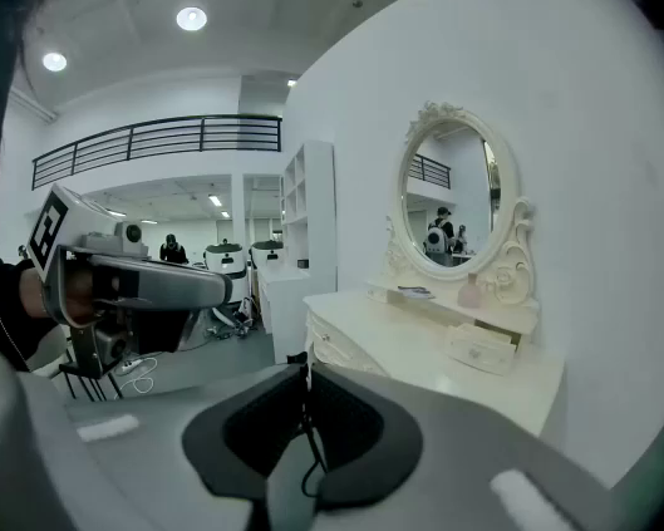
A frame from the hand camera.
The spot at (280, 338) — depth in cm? 148
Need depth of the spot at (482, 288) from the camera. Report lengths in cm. 56
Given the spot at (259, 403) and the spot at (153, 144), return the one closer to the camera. spot at (259, 403)
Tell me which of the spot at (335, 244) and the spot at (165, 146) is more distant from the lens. spot at (165, 146)
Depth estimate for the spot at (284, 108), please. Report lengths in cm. 303
